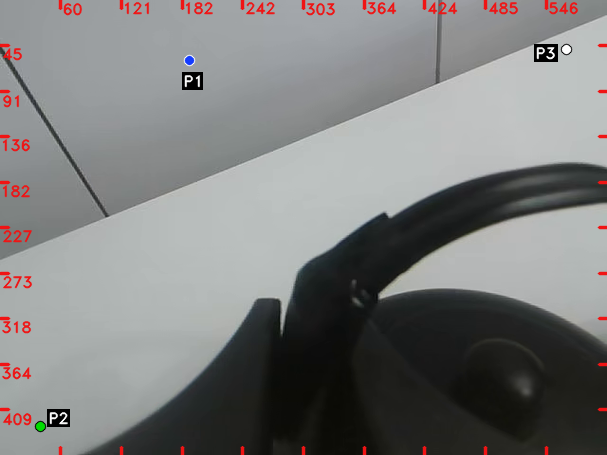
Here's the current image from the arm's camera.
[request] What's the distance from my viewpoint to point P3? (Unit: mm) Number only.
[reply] 455
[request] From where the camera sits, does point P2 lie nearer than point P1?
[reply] yes
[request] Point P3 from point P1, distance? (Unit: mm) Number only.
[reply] 358
